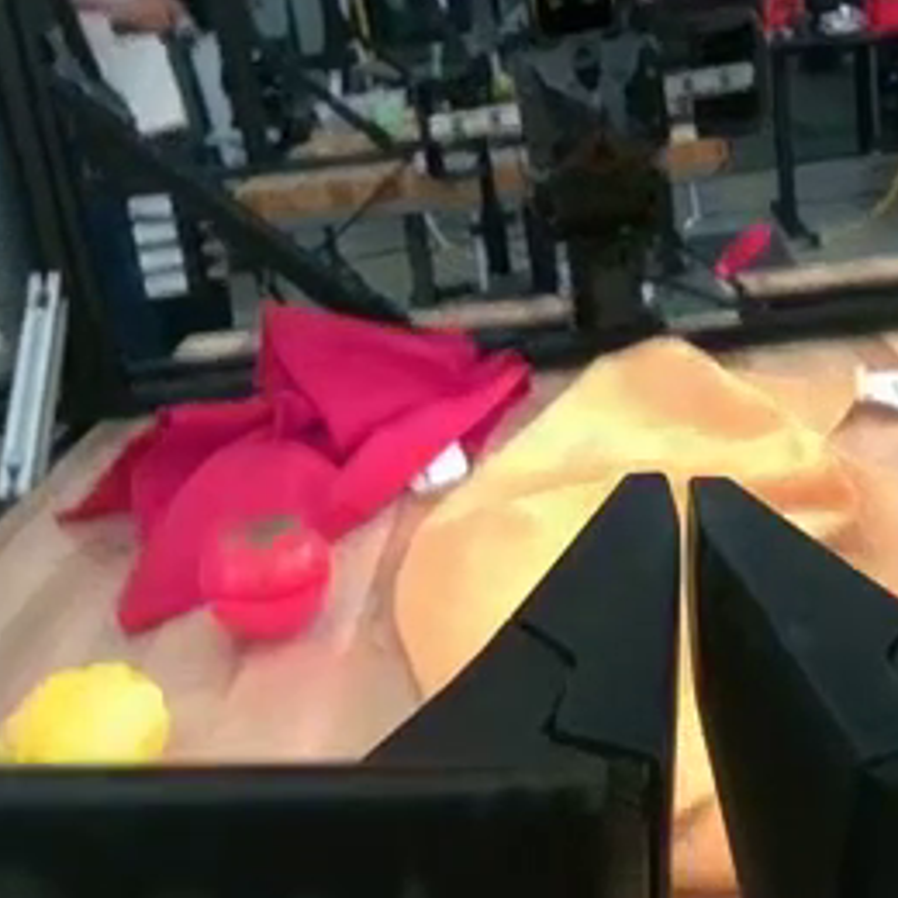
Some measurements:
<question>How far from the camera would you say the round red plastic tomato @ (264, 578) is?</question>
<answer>46.4 centimetres.</answer>
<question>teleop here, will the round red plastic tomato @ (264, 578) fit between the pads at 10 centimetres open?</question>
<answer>Yes.</answer>
